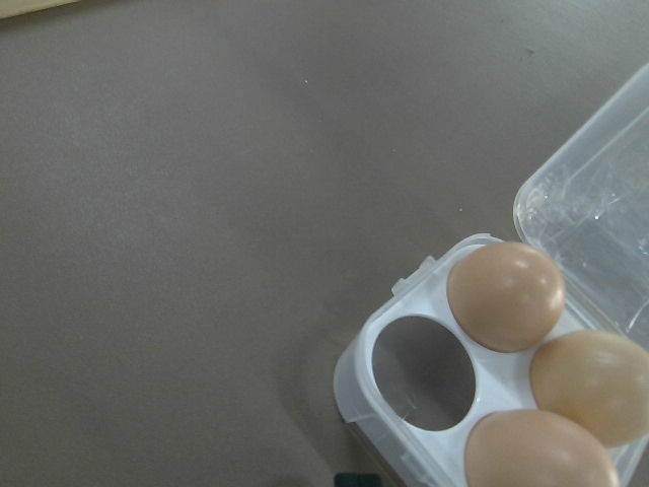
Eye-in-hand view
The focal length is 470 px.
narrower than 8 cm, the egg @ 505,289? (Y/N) Y
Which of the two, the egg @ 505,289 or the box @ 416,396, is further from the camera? The box is more distant.
